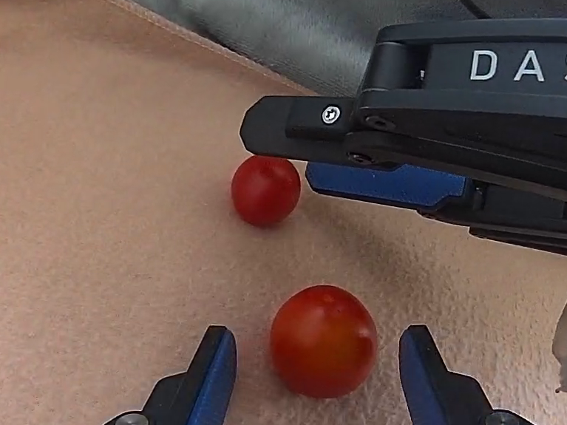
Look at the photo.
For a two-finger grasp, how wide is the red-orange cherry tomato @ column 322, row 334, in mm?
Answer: 30
